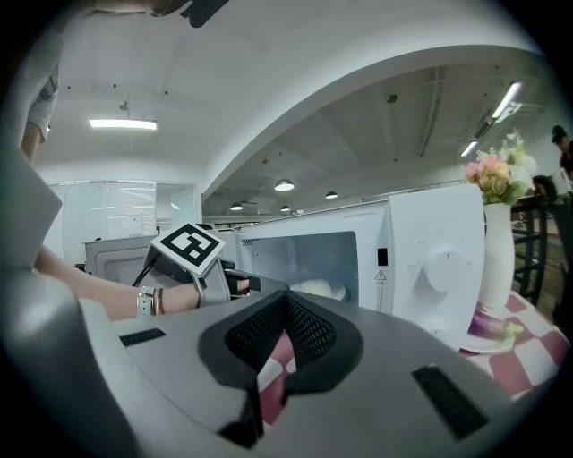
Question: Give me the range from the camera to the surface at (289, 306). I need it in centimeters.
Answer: Close to 9.5 cm.

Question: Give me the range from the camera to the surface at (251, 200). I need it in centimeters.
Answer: Close to 545.1 cm.

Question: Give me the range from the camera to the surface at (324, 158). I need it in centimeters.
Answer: Close to 366.9 cm.

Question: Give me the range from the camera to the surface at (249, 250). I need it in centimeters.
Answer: Close to 35.9 cm.

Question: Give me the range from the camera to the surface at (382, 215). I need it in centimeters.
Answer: Close to 14.2 cm.

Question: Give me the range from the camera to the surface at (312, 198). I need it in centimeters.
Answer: Close to 559.4 cm.

